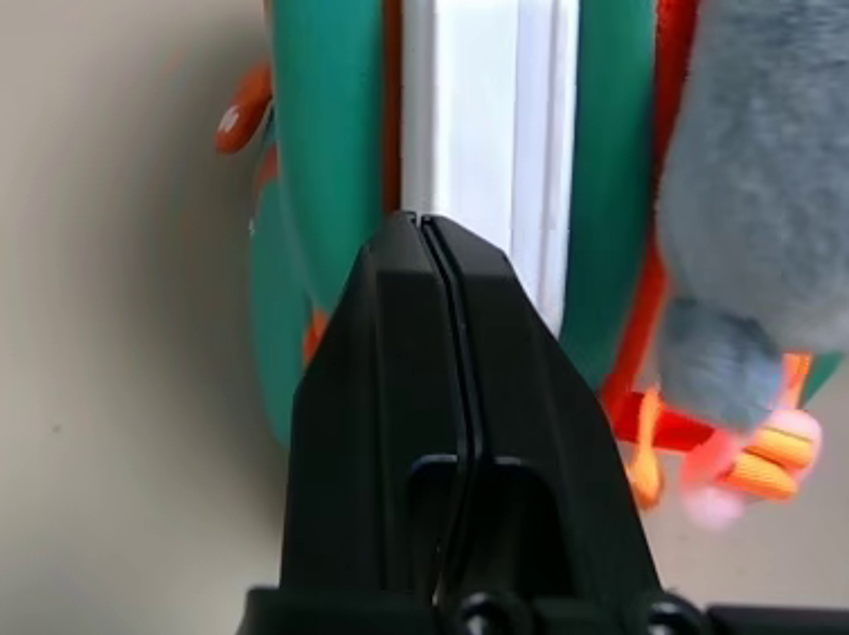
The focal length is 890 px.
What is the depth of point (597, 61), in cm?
16.1
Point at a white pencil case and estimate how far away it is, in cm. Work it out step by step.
Pixel: (487, 82)
Endpoints: (401, 122), (572, 127)
Span in the image = sqrt((572 - 401)^2 + (127 - 122)^2) = 171 px
Real span ≈ 3.1 cm
Distance = focal length * real span / span in the image = 890 * 3.1 / 171 = 16.1 cm
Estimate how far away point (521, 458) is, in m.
0.08
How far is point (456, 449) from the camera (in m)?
0.08
